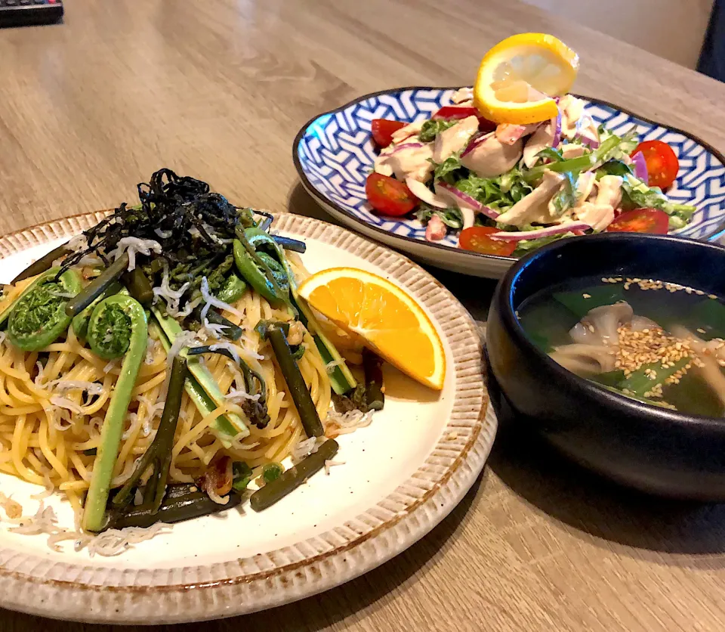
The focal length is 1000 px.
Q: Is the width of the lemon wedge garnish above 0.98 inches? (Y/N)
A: Y
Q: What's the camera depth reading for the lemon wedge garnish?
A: Around 20.6 inches
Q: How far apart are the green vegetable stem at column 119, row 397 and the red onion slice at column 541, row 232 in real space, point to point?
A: Around 8.8 inches
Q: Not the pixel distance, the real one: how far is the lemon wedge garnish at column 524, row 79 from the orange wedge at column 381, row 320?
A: Around 7.7 inches
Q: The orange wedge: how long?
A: Around 2.5 inches
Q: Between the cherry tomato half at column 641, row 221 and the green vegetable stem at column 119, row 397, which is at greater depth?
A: The cherry tomato half
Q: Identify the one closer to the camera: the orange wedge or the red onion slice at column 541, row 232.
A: The orange wedge
